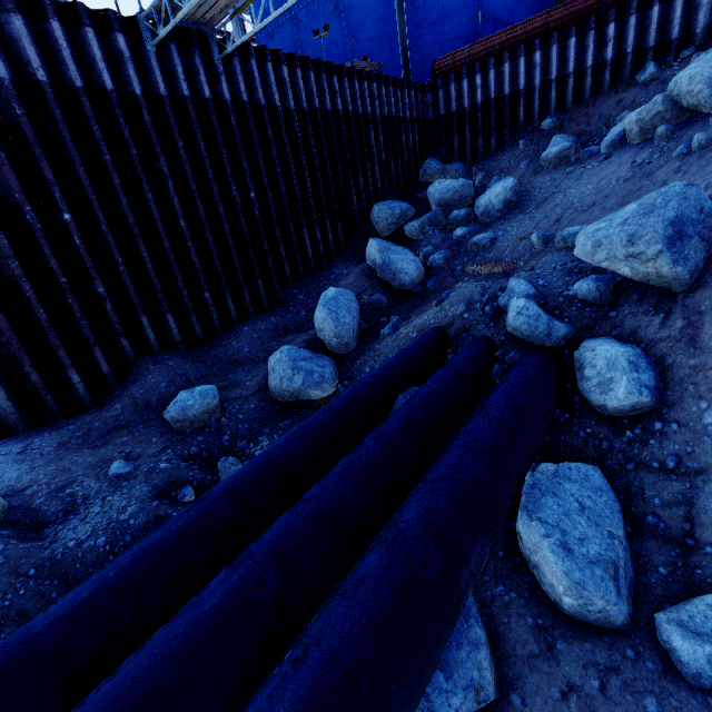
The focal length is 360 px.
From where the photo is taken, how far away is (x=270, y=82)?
8.99 meters

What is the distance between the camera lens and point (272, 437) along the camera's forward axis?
5.97 meters

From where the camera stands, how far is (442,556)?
7.47ft

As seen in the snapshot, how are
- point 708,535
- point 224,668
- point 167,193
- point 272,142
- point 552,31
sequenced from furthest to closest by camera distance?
point 552,31, point 272,142, point 167,193, point 708,535, point 224,668

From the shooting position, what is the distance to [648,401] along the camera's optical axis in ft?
11.6

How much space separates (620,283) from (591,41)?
446 inches

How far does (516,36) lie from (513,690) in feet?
55.2

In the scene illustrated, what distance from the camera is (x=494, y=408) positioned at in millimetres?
3545

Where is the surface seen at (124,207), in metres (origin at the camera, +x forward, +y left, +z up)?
(6.90, 4.49, 2.88)

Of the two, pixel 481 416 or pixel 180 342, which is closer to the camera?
pixel 481 416

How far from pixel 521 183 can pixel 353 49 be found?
1758 cm

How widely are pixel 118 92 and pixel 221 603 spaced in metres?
8.68

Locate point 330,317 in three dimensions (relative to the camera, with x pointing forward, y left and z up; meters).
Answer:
(7.13, 0.50, 0.77)

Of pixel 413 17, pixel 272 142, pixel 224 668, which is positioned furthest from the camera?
pixel 413 17

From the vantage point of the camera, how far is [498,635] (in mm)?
2781

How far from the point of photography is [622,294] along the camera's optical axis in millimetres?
4543

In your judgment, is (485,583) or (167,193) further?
(167,193)

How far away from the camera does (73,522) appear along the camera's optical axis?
4.45 metres

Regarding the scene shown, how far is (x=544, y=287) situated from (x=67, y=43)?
347 inches

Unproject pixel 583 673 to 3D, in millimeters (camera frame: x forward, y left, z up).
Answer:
(2484, -1588, -2217)

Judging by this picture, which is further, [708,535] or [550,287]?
[550,287]

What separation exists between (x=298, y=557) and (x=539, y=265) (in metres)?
6.11

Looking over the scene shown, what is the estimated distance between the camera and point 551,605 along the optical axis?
2879 millimetres
